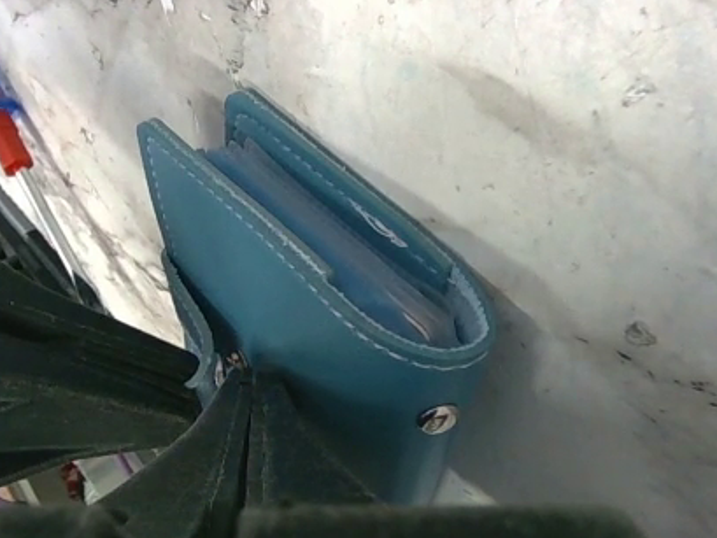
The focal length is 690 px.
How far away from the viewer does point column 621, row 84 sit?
around 75mm

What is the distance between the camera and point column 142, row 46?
around 160mm

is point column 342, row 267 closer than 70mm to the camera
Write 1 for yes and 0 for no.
0

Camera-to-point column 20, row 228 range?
around 438mm

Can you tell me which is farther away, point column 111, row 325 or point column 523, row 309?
point column 111, row 325

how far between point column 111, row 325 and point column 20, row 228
around 350mm

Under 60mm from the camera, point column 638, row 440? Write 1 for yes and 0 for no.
0

